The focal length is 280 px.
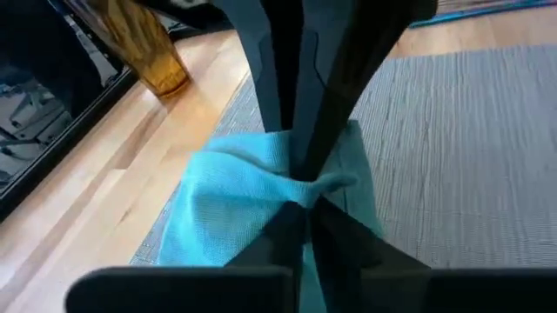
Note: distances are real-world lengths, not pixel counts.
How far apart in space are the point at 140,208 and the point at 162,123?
143 mm

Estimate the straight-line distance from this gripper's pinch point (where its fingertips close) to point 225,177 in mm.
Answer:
35

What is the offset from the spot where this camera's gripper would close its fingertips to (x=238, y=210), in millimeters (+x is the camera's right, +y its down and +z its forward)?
(-27, 1, 4)

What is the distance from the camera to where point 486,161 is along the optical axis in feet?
0.67

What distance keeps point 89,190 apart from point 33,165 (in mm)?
133

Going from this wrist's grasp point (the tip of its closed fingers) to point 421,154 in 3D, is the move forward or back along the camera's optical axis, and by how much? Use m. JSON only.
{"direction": "forward", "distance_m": 0.116}

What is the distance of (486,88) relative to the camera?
24.9cm

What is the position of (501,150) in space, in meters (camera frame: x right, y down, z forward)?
(0.163, -0.007, 0.206)

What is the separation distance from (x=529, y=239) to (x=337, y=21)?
178 millimetres

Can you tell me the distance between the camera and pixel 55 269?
0.879 ft

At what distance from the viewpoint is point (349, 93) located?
9.2cm

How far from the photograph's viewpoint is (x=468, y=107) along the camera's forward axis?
0.24 m

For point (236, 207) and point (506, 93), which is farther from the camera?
point (506, 93)

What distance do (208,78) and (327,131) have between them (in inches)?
14.80

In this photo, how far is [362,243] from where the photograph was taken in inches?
2.66

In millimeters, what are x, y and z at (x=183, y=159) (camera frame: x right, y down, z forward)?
(-110, 0, 318)

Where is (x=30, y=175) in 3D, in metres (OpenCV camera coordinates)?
(-0.340, 0.021, 0.379)

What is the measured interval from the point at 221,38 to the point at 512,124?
467 mm

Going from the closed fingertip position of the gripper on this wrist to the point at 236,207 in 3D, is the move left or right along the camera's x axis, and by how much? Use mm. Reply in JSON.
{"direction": "left", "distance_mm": 28}

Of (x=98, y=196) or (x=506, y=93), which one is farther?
(x=98, y=196)

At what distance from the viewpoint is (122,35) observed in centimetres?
36.6

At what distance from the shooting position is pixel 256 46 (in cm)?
10.0

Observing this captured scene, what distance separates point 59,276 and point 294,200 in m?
0.28

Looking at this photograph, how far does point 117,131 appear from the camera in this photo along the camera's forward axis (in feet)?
1.35

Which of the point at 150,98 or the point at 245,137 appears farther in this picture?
the point at 150,98

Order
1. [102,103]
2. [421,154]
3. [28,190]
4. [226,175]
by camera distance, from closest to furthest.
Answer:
[226,175]
[421,154]
[28,190]
[102,103]

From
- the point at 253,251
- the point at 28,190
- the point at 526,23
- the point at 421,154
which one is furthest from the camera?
the point at 28,190
